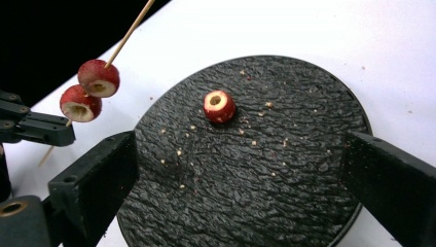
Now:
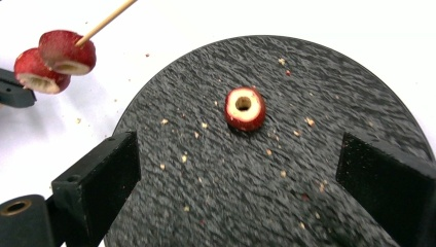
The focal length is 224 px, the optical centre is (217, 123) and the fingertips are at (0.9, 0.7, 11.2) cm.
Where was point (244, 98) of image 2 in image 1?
[215, 97]
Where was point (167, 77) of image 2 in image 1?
[163, 102]
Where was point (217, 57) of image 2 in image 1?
[198, 81]
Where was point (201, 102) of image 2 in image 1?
[189, 113]
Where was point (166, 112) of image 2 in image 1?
[164, 125]
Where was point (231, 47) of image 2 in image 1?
[207, 73]
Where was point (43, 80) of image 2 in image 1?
[81, 108]
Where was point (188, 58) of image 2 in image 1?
[177, 87]
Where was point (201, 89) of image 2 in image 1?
[188, 105]
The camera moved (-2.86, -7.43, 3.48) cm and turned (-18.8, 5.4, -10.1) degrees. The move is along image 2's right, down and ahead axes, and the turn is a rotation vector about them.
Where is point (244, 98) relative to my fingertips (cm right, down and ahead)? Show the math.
Match in image 1: (215, 97)
Lens distortion: small
Corrected for the turn = (215, 97) rotated by (18.8, -5.4, 10.1) degrees = (205, 15)
Disparity in y = 15 - 98 = -83 px
Pixels from centre = 15 - 123 = -108 px
Depth = (focal length * move down - pixels from centre * move ahead) / disparity = (224 * (-7.43) - (-108) * 3.48) / (-83) = (-1664.32 - (-375.84)) / (-83) = -1288.48 / (-83) = 15.5 cm
Right of the camera = (x - centre x) * depth / focal length = (244 - 217) * 15.5 / 224 = 1.9 cm
Down from the camera = (y - centre y) * depth / focal length = (98 - 123) * 15.5 / 224 = -1.7 cm
From the fingertips = (right, down, depth) - fingertips = (1.9, -1.7, 15.5) - (0.9, 0.7, 11.2) = (1.0, -2.4, 4.3) cm
Is that point where the fingertips would close? no
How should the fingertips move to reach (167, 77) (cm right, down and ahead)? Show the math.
Match in image 1: (163, 102)
Lens distortion: small
Corrected for the turn = (163, 102) rotated by (18.8, -5.4, 10.1) degrees = (146, 8)
Disparity in y = 8 - 77 = -69 px
Pixels from centre = 8 - 123 = -115 px
Depth = (focal length * move down - pixels from centre * move ahead) / disparity = (224 * (-7.43) - (-115) * 3.48) / (-69) = (-1664.32 - (-400.2)) / (-69) = -1264.12 / (-69) = 18.3 cm
Right of the camera = (x - centre x) * depth / focal length = (167 - 217) * 18.3 / 224 = -4.1 cm
Down from the camera = (y - centre y) * depth / focal length = (77 - 123) * 18.3 / 224 = -3.8 cm
From the fingertips = (right, down, depth) - fingertips = (-4.1, -3.8, 18.3) - (0.9, 0.7, 11.2) = (-5.0, -4.5, 7.1) cm
Is that point where the fingertips would close? no
